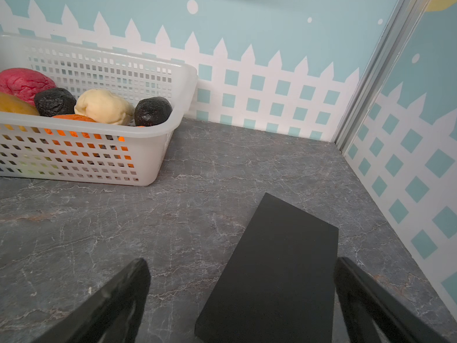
The left/right gap between the gripper fingers and the flat black block at column 275, row 266 measures 35 millimetres right.
The forward offset of the flat black block at column 275, row 266 from the gripper's fingertips along the tool axis is 66 millimetres.
